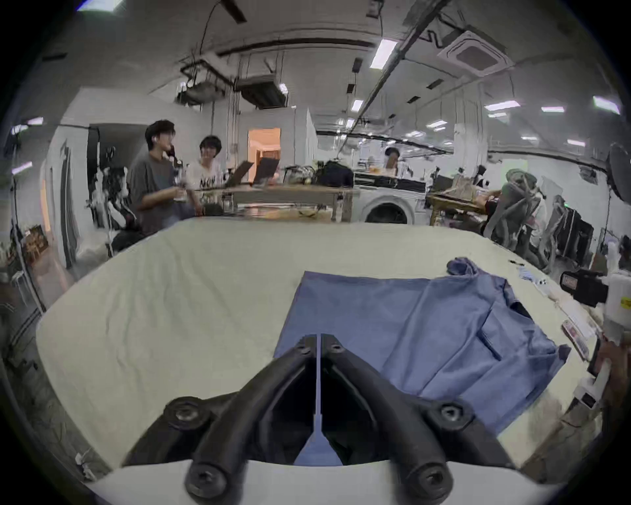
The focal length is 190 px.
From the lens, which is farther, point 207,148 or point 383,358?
point 207,148

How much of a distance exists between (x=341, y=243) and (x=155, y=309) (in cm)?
60.3

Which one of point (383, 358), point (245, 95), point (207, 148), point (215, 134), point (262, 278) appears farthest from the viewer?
point (215, 134)

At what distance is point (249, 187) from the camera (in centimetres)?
107.2

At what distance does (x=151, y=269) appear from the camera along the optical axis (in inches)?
16.55

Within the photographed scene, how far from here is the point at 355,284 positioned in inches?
15.94

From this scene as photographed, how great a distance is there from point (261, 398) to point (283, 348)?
0.22 m

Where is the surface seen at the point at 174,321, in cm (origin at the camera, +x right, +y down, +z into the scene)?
(-26.5, 12.9, 27.2)

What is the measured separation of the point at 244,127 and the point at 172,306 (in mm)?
6631

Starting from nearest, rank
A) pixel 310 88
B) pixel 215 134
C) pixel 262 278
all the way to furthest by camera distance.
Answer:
pixel 262 278 < pixel 215 134 < pixel 310 88

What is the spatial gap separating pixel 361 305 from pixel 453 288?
0.25 metres

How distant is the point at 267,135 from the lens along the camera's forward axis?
5.20m

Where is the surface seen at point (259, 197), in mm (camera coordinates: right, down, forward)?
(-374, -373, 1175)

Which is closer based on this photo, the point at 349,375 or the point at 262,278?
the point at 349,375

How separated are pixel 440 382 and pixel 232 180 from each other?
1312mm

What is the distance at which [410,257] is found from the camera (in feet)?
1.90

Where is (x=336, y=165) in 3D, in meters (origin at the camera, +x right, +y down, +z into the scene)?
(0.142, -0.606, 1.196)

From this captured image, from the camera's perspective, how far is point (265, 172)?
54.58 inches

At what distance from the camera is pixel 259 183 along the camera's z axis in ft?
3.80

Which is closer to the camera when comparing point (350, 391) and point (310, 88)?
point (350, 391)

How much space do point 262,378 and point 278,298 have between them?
310 mm

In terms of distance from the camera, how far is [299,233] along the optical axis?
2.552 feet

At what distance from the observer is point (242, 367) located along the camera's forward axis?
21.9cm
